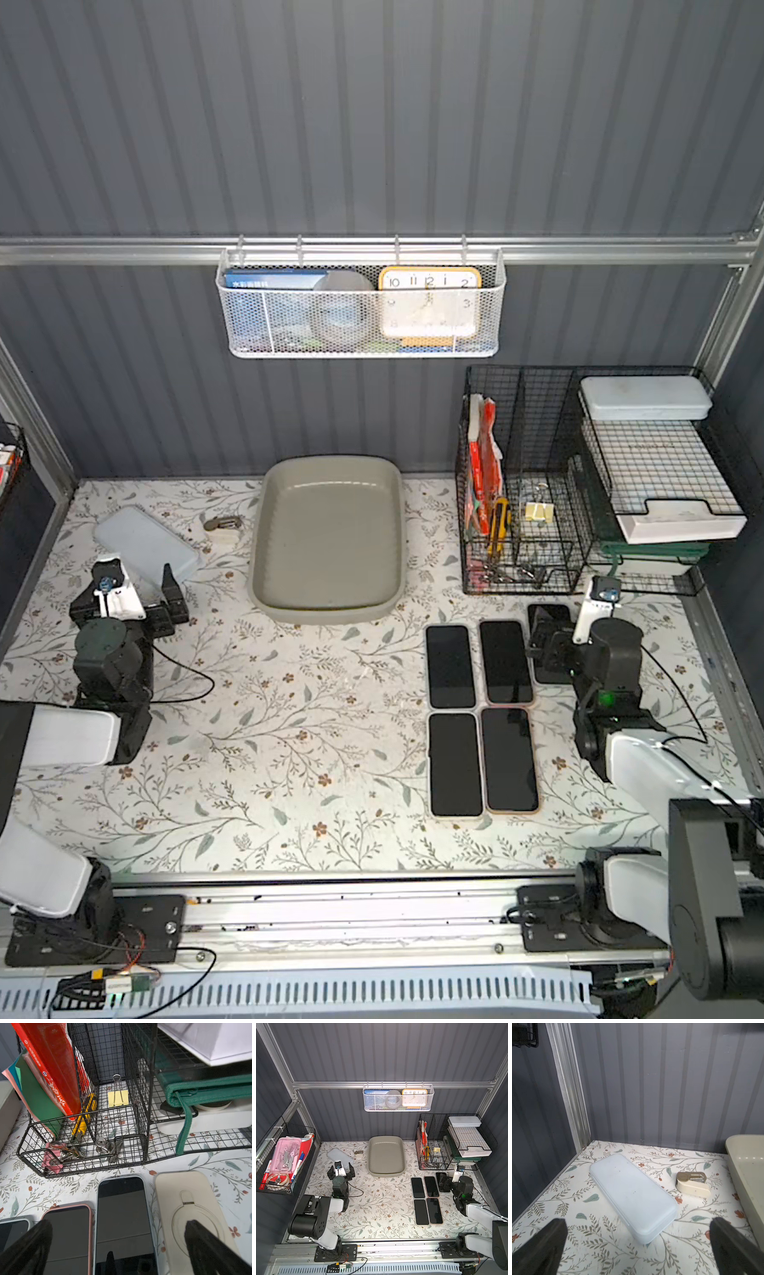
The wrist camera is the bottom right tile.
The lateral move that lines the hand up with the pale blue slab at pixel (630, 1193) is 9 millimetres to the left.
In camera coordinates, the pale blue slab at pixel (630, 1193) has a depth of 282 millimetres.
